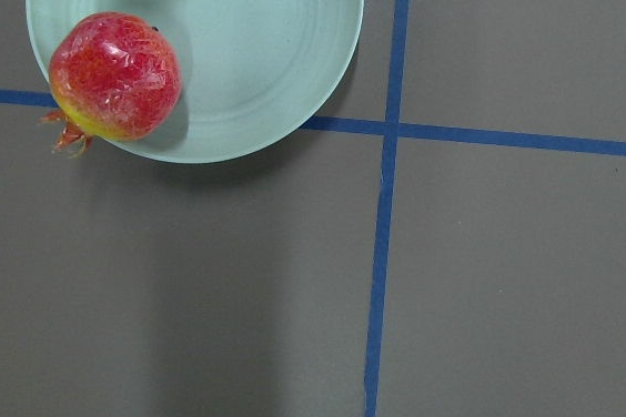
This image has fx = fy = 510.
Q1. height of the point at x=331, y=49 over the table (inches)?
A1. approximately 0.7 inches

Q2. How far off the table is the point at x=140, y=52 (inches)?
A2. approximately 2.8 inches

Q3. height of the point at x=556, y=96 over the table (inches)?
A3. approximately 0.0 inches

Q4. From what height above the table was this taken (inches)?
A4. approximately 14.8 inches

